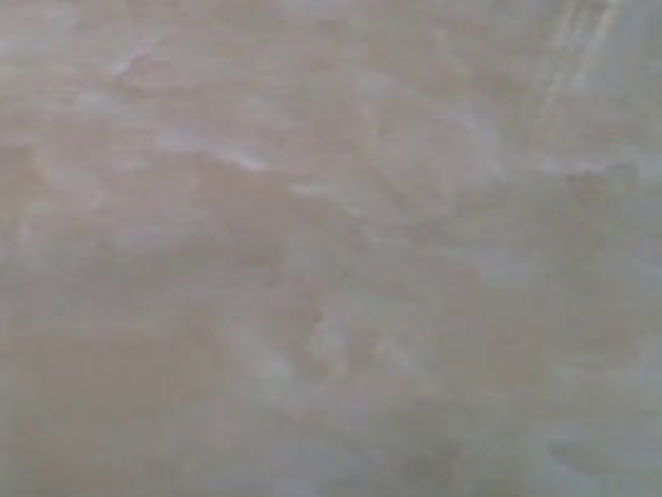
Point (473, 144) appears at a camera distance of 29 centimeters.
Point (203, 16) appears at a camera distance of 32 centimeters.
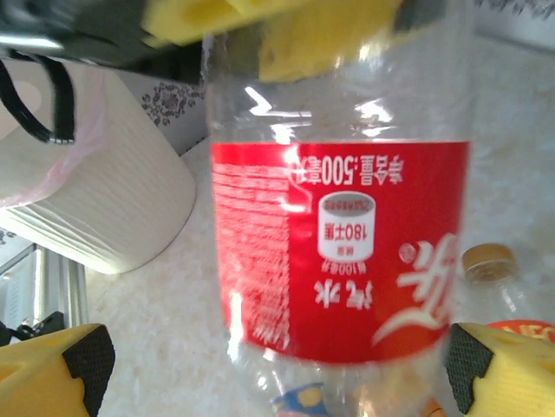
Point (201, 276) appears at a camera distance of 44 centimeters.
The red-labelled bottle at (338, 252) appears at a camera distance of 6 centimeters.
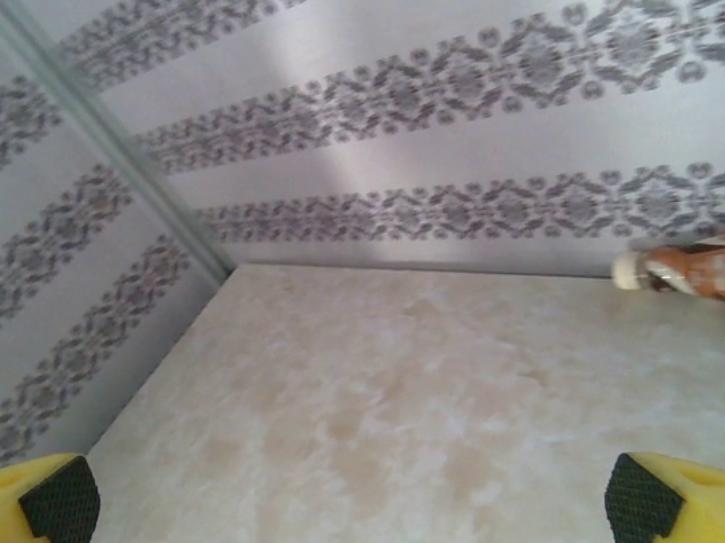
The brown bottle at (712, 270) appears at a camera distance of 38 centimeters.
Point (270, 230) appears at a camera distance of 72 centimeters.
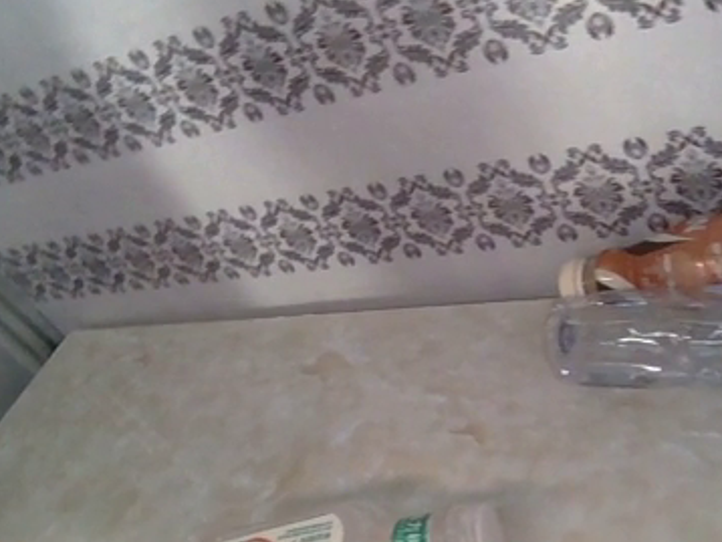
Point (680, 345) appears at a camera distance of 42 centimeters.
Point (438, 532) appears at a camera distance of 38 centimeters.
